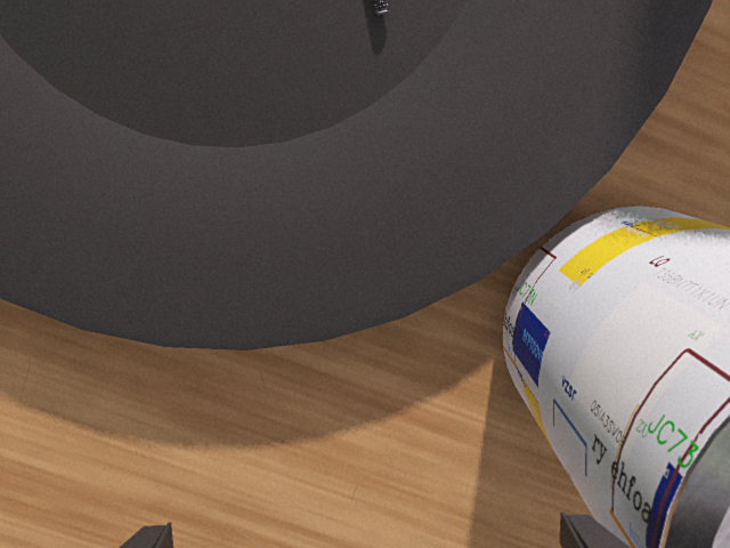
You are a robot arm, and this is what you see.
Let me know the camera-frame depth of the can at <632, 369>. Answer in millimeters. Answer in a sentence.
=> In this image, the depth of the can at <632, 369> is roughly 112mm.
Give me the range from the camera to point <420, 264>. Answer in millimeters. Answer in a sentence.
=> Relative to the camera, point <420, 264> sits at a depth of 173mm.
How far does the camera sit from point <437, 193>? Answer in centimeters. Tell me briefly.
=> Point <437, 193> appears at a camera distance of 17.2cm.
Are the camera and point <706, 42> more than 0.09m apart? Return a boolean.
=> true
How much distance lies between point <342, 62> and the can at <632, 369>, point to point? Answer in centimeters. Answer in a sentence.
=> The can at <632, 369> lies at a distance from point <342, 62> of about 10.9cm.
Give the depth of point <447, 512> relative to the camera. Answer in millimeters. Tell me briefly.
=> The distance between the lens and point <447, 512> is 209mm.
